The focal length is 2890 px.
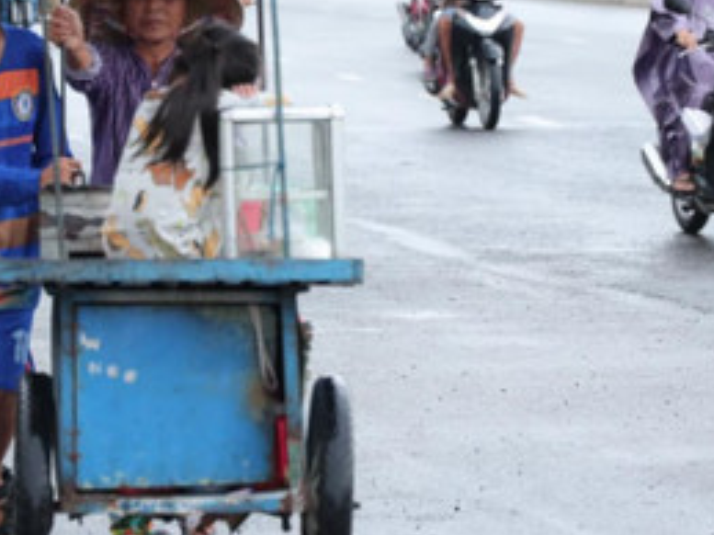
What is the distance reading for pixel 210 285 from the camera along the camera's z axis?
5.95 meters

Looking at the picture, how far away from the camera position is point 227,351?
20.0 ft

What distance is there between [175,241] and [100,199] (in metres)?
0.28

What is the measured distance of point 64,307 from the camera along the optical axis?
6.08 meters

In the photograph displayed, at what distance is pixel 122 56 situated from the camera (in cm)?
693

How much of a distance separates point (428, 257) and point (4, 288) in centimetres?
705

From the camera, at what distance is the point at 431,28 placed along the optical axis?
22.6 m

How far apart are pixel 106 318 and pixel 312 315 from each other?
5295 mm

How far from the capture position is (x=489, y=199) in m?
16.0

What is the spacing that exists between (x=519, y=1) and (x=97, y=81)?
39394 millimetres

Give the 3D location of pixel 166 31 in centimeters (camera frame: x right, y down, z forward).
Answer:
(-45, -56, 687)

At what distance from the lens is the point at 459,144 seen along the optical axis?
773 inches

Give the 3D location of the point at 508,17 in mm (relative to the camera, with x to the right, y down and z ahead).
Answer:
(1106, -1820, 21096)

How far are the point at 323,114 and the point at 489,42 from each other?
1475 cm

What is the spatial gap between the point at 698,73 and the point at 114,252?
27.4 ft

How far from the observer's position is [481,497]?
305 inches

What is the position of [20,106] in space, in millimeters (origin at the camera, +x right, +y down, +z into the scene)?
(-755, -362, 6465)

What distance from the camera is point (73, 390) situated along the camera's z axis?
6.08 m
